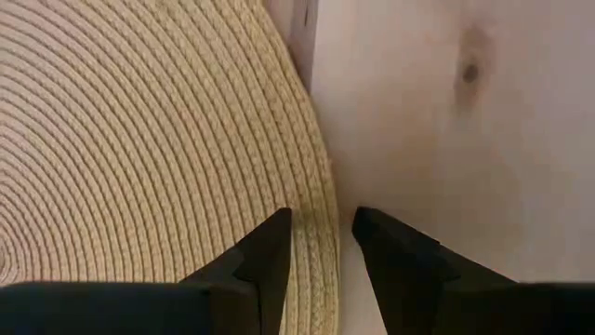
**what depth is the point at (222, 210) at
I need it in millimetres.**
120 millimetres

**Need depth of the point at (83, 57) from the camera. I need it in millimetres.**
123 millimetres

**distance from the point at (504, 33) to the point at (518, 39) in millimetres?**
4 millimetres

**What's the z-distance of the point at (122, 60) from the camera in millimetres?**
120 millimetres

